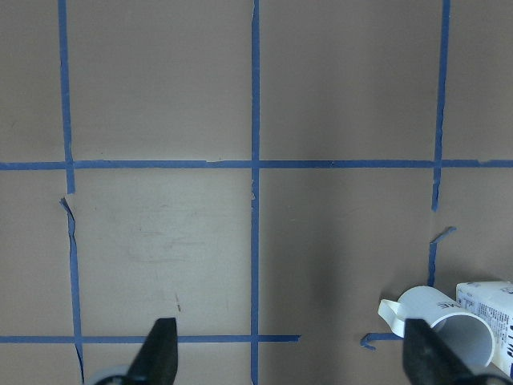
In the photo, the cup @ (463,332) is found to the right of the gripper.
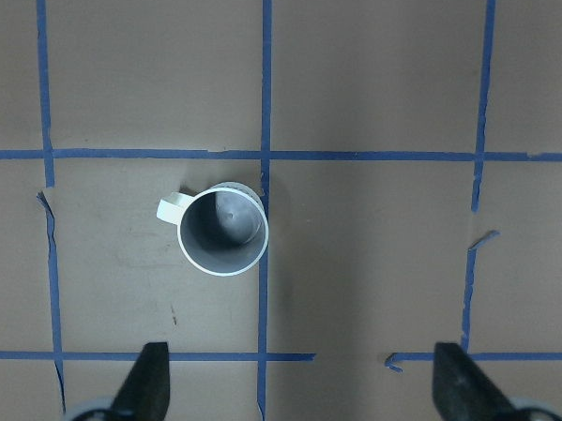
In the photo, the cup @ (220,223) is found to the left of the gripper.
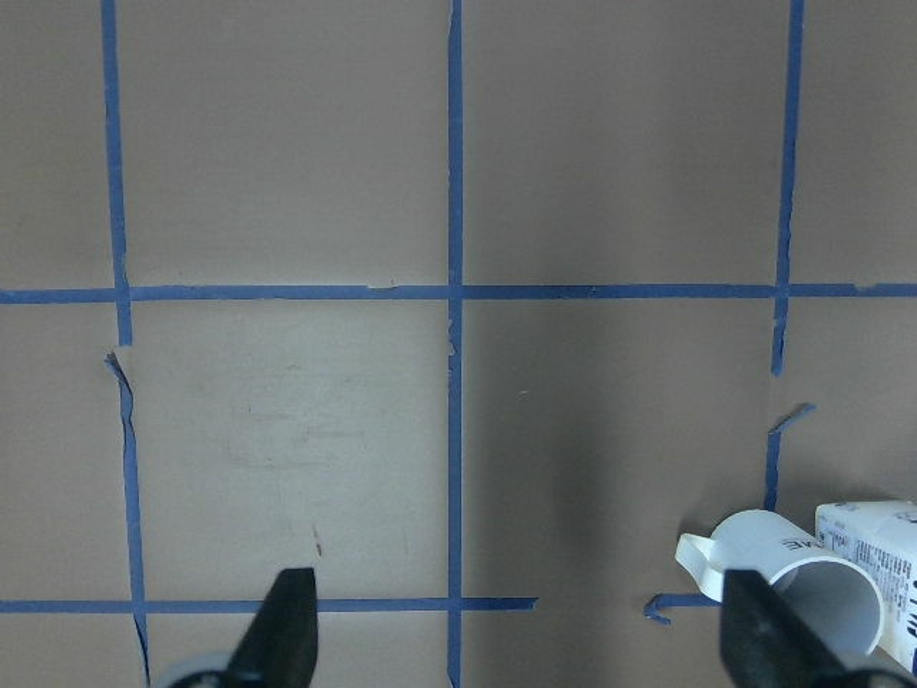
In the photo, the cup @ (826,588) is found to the right of the gripper.
